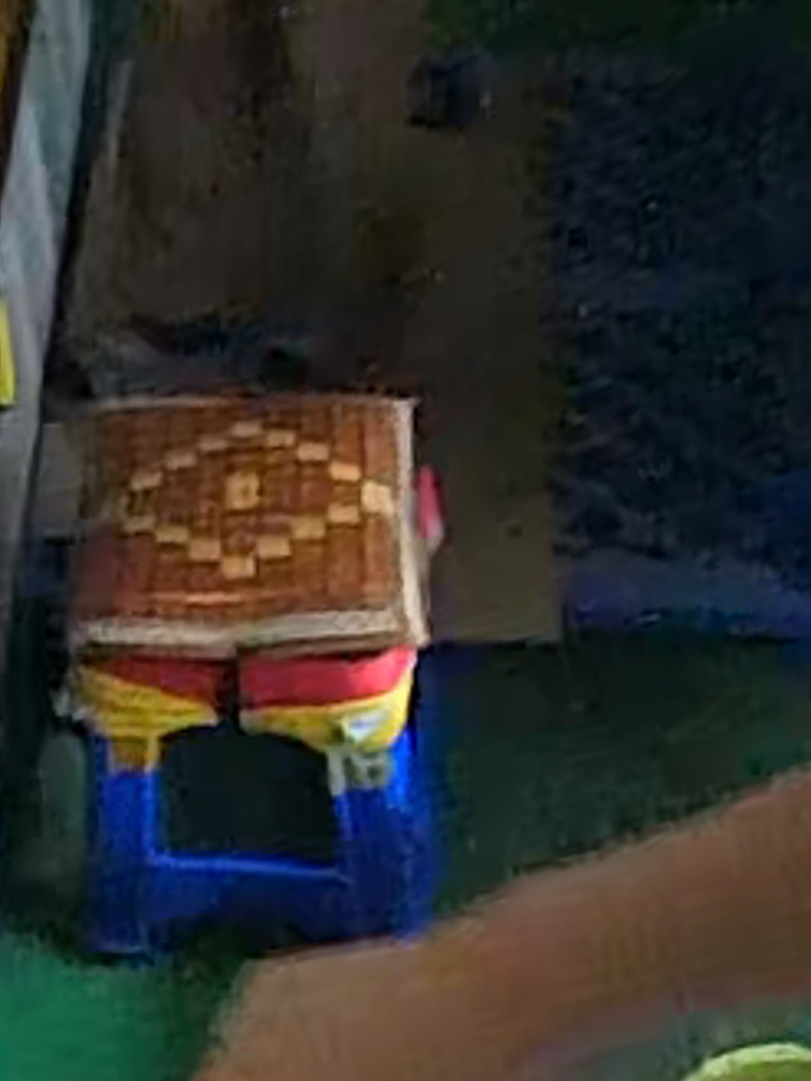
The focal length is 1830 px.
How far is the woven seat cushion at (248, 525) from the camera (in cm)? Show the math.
Edges: (73, 556), (427, 556)
Physical size ≈ 30.9 cm
Size in pixels = 427 − 73 = 354 px
Depth = focal length × physical size ÷ size in pixels = 1830 × 30.9 ÷ 354 = 159.7 cm
